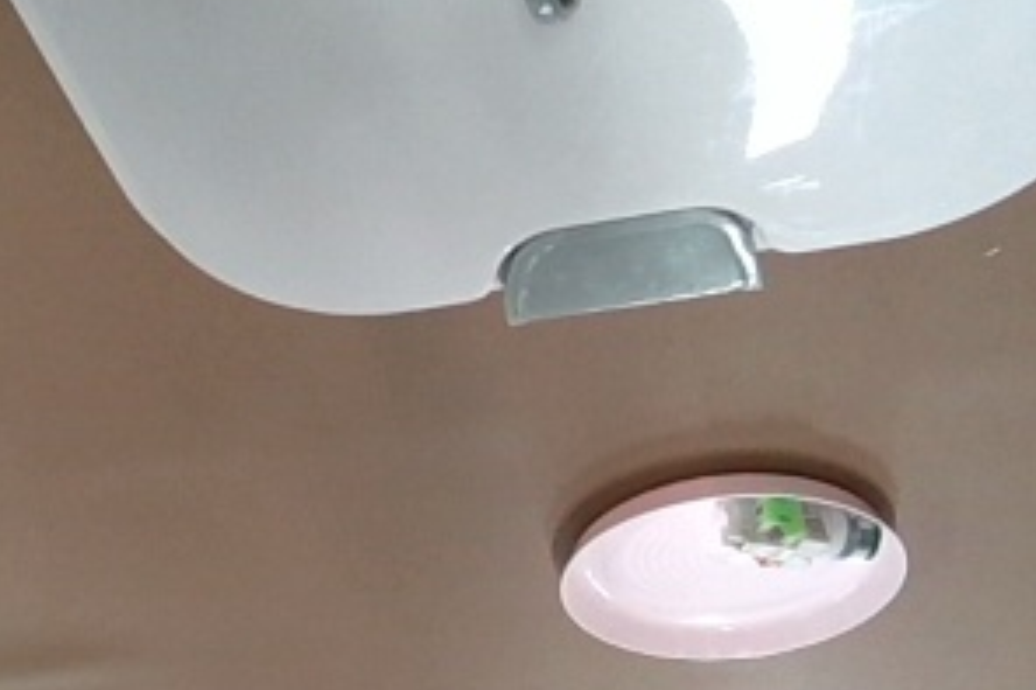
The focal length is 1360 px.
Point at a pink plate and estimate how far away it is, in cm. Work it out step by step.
Pixel: (747, 562)
Endpoints: (565, 569), (904, 569)
Size in the image = 904 - 565 = 339 px
Physical size ≈ 17.8 cm
Distance = focal length * physical size / size in the image = 1360 * 17.8 / 339 = 71.4 cm
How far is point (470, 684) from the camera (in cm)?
89.2
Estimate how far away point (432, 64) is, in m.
0.29
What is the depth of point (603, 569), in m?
0.73
